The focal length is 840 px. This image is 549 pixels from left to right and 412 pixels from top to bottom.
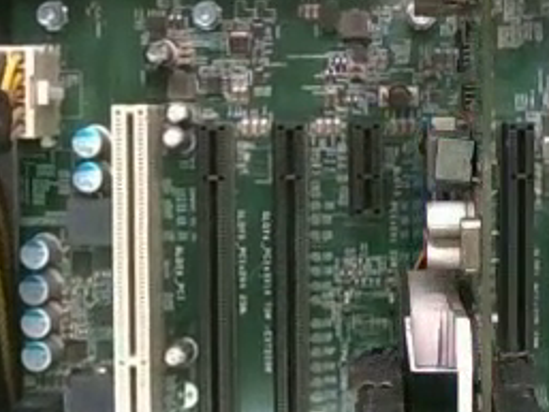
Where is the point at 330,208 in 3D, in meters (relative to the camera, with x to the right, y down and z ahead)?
(0.016, 0.000, 0.233)

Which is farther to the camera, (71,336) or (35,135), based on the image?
(71,336)

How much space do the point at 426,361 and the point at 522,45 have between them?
4.71 inches

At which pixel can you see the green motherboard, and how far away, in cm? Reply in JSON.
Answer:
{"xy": [251, 39], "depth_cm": 23.1}

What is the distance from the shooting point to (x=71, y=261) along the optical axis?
0.241m

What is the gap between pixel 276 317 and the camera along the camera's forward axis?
237mm

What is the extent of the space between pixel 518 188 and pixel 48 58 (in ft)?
0.425

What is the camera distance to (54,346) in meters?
0.241

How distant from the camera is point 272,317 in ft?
0.777

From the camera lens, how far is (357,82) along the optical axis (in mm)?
229

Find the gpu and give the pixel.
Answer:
[443,255]

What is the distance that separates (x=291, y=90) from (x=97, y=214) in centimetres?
6.2

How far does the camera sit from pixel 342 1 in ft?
0.748

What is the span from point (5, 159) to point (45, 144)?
0.011 metres

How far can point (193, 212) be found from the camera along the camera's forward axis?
0.236 meters

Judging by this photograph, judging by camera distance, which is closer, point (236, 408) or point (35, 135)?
point (35, 135)

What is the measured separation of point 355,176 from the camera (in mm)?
224

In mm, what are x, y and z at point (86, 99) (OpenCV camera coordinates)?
(-51, -30, 237)
